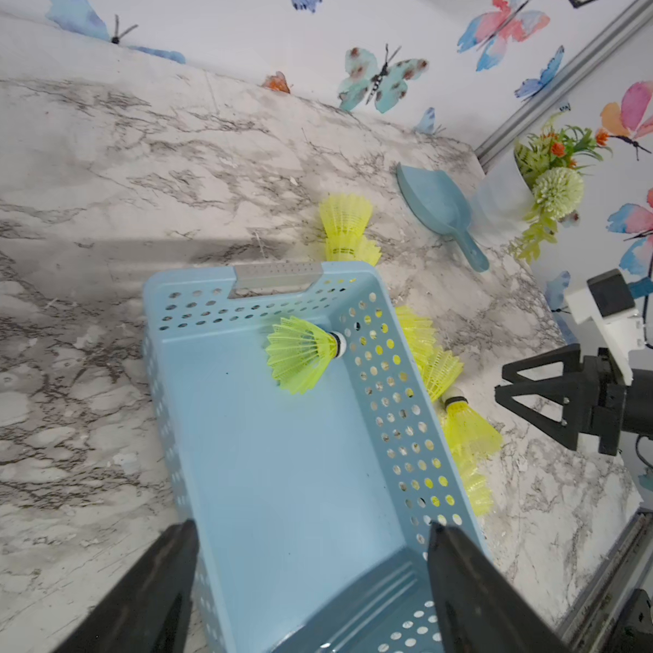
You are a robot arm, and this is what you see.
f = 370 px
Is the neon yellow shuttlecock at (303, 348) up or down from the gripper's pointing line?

down

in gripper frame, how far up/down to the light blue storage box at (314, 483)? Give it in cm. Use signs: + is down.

16.9

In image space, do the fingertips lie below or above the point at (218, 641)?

Above.

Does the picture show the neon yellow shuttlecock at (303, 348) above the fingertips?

Yes.

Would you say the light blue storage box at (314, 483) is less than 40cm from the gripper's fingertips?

Yes.

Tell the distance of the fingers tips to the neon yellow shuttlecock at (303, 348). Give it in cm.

24.1

